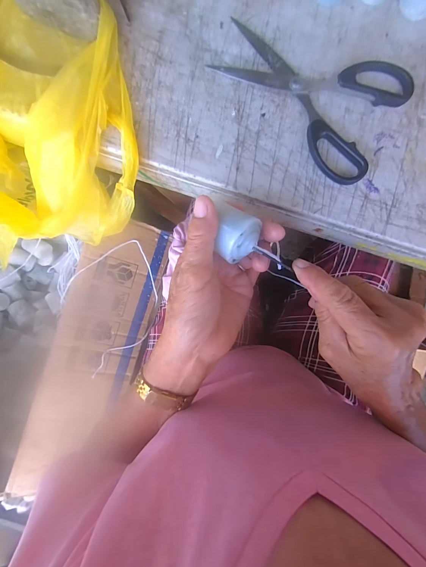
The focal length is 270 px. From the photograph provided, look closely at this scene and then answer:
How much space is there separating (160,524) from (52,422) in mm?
307

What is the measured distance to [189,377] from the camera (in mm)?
217

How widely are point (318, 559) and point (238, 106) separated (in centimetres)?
31.1

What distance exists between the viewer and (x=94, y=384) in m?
0.400

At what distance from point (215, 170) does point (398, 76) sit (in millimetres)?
175

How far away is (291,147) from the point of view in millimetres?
238

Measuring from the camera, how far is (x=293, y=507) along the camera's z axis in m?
0.154

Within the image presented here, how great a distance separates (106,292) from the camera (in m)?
0.399

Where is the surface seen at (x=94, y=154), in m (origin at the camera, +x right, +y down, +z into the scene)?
(-0.101, -0.110, 0.232)

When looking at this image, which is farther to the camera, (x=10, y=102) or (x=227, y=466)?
(x=10, y=102)

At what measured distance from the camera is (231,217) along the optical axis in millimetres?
195

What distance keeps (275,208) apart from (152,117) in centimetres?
13.3

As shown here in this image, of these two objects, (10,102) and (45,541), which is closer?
(45,541)

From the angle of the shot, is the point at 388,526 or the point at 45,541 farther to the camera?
the point at 45,541

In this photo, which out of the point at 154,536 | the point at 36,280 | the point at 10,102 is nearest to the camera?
the point at 154,536

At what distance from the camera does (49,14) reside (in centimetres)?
20.6

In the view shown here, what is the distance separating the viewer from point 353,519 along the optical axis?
154 mm

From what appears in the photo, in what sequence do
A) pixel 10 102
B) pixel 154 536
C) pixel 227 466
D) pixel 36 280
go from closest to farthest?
pixel 154 536
pixel 227 466
pixel 10 102
pixel 36 280

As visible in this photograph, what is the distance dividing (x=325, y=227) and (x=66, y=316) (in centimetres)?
35.6

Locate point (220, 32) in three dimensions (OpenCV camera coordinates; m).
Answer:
(0.006, -0.220, 0.237)

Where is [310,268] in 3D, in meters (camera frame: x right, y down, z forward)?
(0.072, -0.011, 0.202)

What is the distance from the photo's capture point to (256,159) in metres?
0.238

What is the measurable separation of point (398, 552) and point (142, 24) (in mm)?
410
